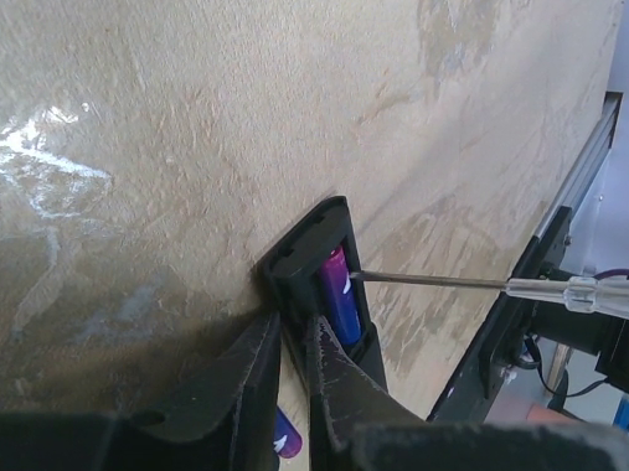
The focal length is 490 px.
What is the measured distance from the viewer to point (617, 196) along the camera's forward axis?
2.124 ft

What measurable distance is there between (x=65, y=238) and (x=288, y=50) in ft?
0.236

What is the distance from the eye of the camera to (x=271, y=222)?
0.140 meters

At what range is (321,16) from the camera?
0.132 meters

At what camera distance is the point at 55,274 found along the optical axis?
0.306 feet

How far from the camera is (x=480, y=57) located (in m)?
0.225

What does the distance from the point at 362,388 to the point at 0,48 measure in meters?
0.083

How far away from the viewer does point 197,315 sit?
0.414 feet

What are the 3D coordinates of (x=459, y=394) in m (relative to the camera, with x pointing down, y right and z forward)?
(0.119, 0.109, 0.357)

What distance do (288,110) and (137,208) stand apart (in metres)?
0.051

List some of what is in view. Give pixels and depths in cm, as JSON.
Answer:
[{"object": "purplish-blue battery", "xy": [341, 296], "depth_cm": 16.0}, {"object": "remote", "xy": [309, 239], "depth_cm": 14.7}, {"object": "screwdriver", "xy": [609, 296], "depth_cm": 11.5}]

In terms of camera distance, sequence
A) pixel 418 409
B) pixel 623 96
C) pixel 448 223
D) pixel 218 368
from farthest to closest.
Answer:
pixel 623 96, pixel 448 223, pixel 218 368, pixel 418 409

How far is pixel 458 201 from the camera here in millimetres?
255

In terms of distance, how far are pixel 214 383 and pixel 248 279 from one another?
50 millimetres

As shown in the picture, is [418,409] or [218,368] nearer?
[418,409]

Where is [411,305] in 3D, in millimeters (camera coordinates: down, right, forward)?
(35, 49, 243)

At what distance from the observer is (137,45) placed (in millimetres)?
94

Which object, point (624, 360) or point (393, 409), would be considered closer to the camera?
point (393, 409)
